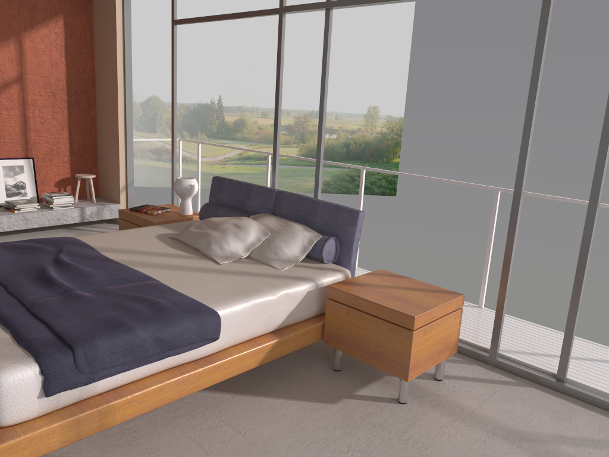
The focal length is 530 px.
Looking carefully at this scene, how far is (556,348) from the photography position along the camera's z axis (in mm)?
3697

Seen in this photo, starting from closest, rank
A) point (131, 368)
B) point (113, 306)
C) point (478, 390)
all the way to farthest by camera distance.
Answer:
point (131, 368)
point (113, 306)
point (478, 390)

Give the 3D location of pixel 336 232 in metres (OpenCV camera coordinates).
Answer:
(0.23, 0.03, 3.75)

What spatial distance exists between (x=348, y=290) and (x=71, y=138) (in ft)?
16.2

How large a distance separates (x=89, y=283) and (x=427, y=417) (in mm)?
2006

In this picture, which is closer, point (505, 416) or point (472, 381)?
point (505, 416)

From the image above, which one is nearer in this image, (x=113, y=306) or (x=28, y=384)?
(x=28, y=384)

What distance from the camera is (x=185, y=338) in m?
2.58

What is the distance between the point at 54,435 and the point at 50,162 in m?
5.10

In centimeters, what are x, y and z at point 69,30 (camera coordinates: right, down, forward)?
(-283, -239, 635)

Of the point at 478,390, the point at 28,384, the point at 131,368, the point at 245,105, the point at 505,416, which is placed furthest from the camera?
the point at 245,105

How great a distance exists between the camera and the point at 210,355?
2807mm

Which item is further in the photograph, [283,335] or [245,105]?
[245,105]

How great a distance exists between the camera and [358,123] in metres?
23.7

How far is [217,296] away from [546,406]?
2.02 metres

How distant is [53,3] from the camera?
6.17m

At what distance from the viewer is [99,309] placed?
259cm

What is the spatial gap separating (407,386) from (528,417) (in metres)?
0.70

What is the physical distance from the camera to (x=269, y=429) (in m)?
2.71

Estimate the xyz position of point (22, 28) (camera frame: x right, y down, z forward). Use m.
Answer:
(-3.21, -2.27, 5.99)

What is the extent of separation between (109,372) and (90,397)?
156mm

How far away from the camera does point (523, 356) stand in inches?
140

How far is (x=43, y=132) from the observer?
20.9 feet
